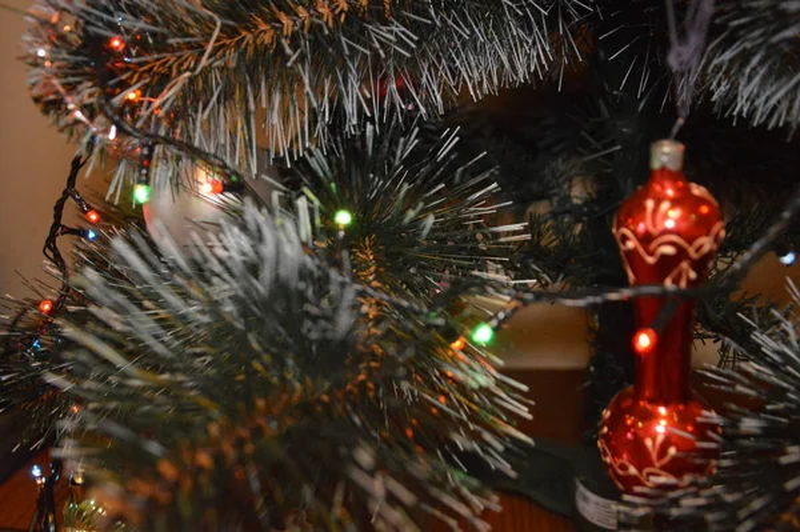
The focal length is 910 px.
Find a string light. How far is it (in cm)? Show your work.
Location: (144, 176)
Edges: (140, 203), (148, 144)
Span in pixels = √((148 − 140)² + (203 − 144)²) = 60 px
Real span ≈ 2.4 cm
Distance from the camera = focal length × real span / span in pixels = 910 × 2.4 / 60 = 36.4 cm
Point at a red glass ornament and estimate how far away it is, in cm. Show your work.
Location: (664, 356)
Edges: (656, 492), (672, 143)
Span in pixels = √((672 − 656)² + (492 − 143)²) = 349 px
Real span ≈ 13.0 cm
Distance from the camera = focal length × real span / span in pixels = 910 × 13.0 / 349 = 33.9 cm
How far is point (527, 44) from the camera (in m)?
0.457
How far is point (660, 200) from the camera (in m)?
0.329
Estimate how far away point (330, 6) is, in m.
0.373
